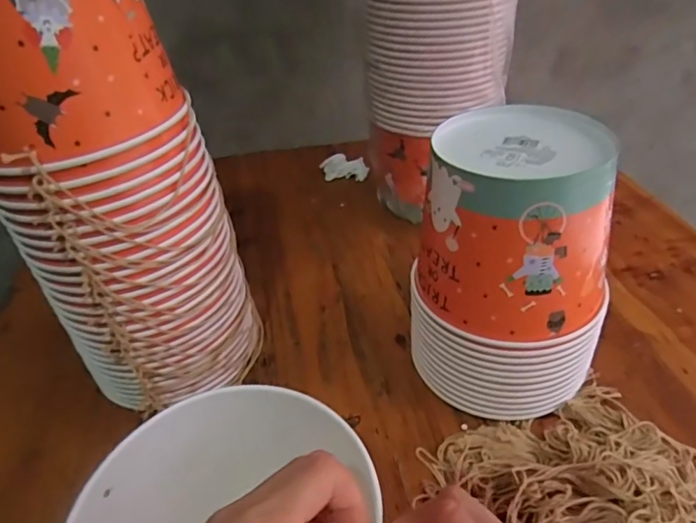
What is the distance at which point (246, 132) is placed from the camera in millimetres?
885

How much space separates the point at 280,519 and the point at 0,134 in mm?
289

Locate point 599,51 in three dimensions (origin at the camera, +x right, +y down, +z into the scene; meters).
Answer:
(0.436, -0.364, 0.896)

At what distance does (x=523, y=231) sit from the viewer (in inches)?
13.78

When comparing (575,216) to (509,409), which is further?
(509,409)

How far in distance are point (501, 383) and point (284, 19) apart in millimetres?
629

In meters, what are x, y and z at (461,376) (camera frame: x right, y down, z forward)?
(0.098, 0.099, 0.446)

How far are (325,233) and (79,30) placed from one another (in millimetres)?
409

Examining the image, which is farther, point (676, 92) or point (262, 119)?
point (676, 92)

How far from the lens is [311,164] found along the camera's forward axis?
33.33 inches

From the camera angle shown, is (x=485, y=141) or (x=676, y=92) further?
(x=676, y=92)

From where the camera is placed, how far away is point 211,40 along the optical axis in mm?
783

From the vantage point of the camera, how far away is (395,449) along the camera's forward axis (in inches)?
17.30

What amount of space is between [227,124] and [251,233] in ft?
0.865

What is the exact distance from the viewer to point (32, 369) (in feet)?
1.757

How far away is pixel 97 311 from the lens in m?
0.400

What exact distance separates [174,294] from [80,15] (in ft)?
0.678

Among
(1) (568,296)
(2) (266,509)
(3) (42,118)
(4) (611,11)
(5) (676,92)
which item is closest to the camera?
(2) (266,509)

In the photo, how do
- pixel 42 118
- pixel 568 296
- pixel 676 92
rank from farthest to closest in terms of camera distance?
pixel 676 92 → pixel 568 296 → pixel 42 118

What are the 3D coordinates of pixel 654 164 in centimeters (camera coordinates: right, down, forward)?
(61.8, -19.6, 104.2)

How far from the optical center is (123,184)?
36.1 cm

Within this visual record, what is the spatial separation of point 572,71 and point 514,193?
2.270 ft

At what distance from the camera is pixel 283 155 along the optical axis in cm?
88.9
